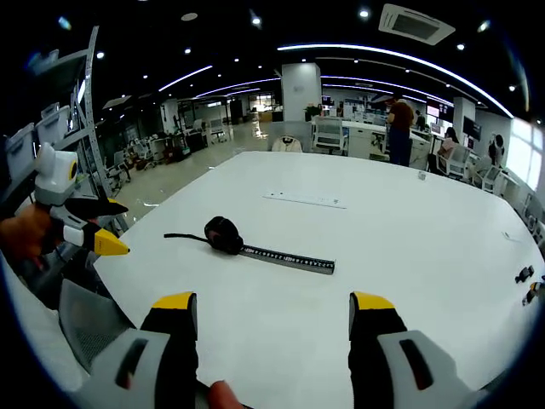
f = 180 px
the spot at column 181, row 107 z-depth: 463.0 cm
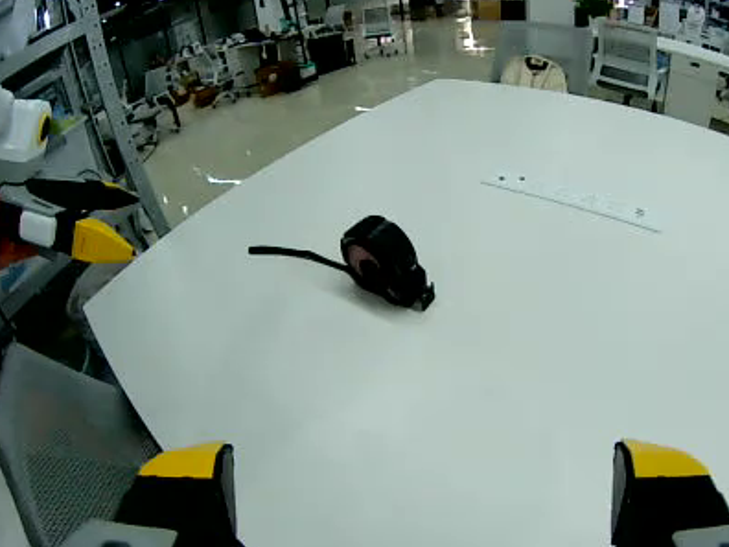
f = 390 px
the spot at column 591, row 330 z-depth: 34.1 cm
